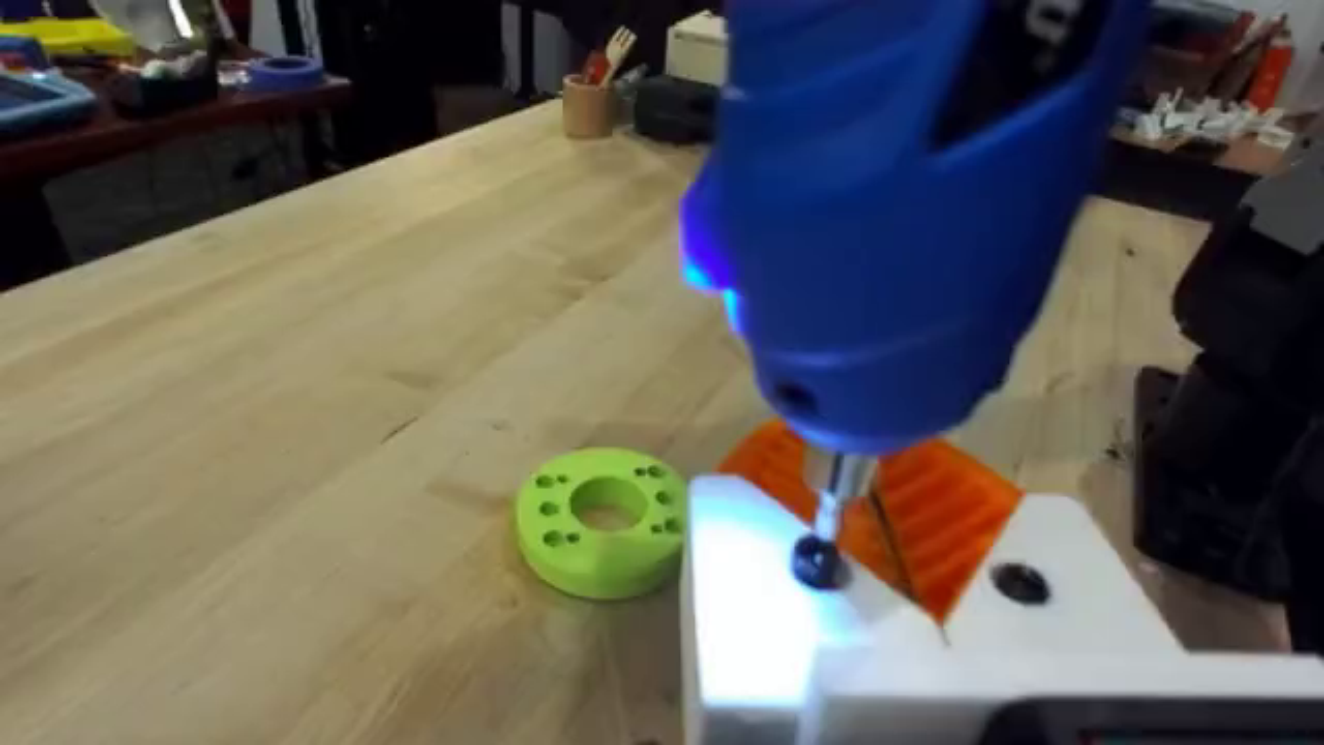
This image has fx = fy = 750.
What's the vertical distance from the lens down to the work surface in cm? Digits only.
28.2

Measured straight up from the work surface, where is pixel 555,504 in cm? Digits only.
2.0

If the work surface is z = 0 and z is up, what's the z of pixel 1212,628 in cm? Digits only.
0.0

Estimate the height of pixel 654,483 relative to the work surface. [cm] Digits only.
2.0

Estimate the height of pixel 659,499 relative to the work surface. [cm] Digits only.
1.5

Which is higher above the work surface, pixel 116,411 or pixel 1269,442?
pixel 1269,442

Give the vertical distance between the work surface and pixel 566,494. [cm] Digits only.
2.0

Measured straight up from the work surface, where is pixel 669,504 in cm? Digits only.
2.0

